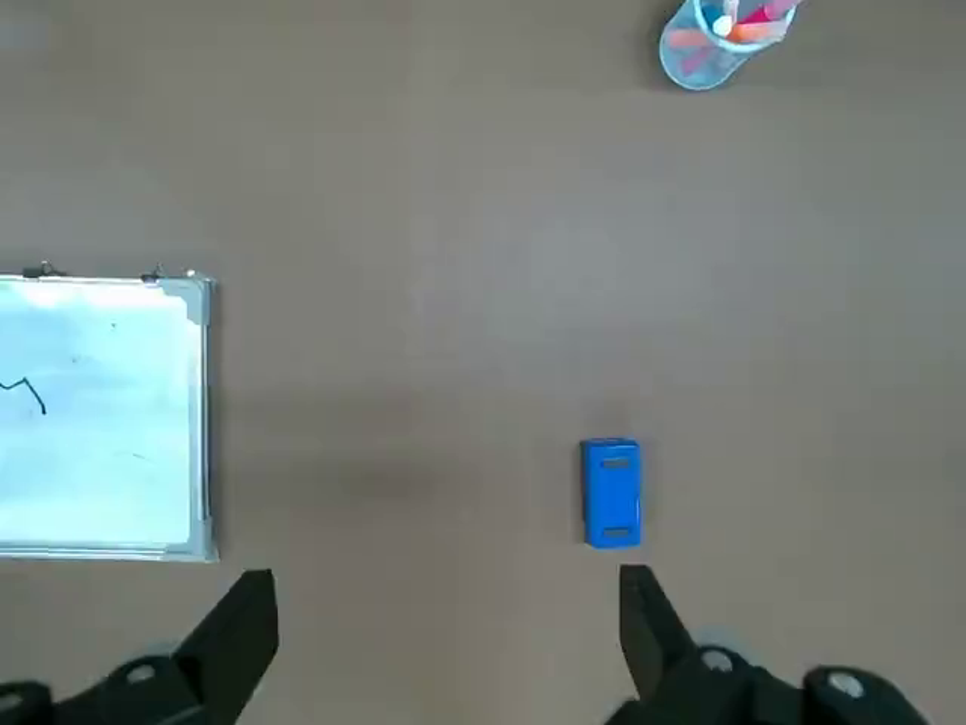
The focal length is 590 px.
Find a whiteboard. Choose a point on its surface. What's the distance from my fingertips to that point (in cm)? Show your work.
Where the fingertips would meet: pixel (452, 570), depth ≈ 15.6 cm
Whiteboard: pixel (101, 355), depth ≈ 59.9 cm
Forward = object depth - fingertip depth = 59.9 - 15.6 = 44.3 cm
Right of the fingertips ≈ -38.7 cm
Down from the fingertips ≈ -6.4 cm
Distance = sqrt(forward^2 + right^2 + down^2) = sqrt(44.3^2 + (-38.7)^2 + (-6.4)^2) = 59.2 cm
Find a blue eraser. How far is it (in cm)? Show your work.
Location: (609, 459)
Edges: (612, 438), (612, 547)
Span in pixels = 547 - 438 = 109 px
True span ≈ 11.3 cm
Distance from the camera = focal length * true span / span in pixels = 590 * 11.3 / 109 = 61.2 cm
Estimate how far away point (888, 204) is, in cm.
60.6
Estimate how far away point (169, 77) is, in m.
0.589
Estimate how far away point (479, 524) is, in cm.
62.7
